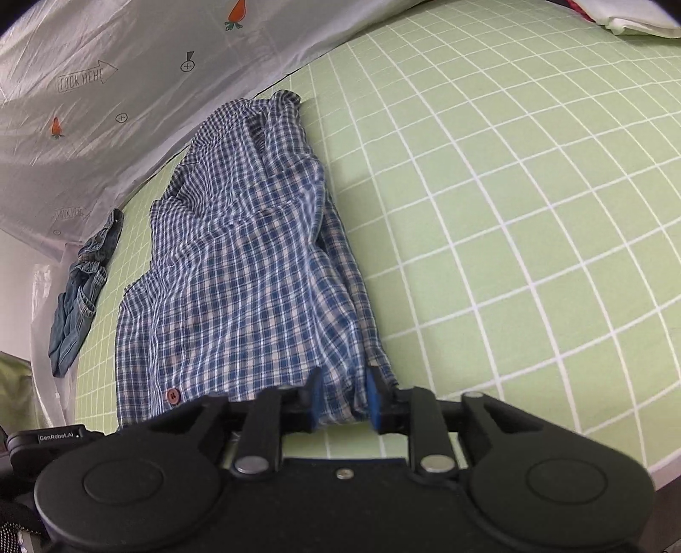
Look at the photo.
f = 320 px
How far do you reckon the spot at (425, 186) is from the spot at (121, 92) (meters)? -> approx. 0.614 meters
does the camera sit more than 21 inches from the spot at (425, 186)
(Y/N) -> N
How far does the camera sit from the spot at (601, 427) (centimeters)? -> approx. 11.9 centimeters
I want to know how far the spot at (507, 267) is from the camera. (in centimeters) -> approx. 17.7 centimeters
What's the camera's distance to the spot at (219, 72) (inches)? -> approx. 17.8 inches
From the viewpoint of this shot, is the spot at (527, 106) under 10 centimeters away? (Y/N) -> N
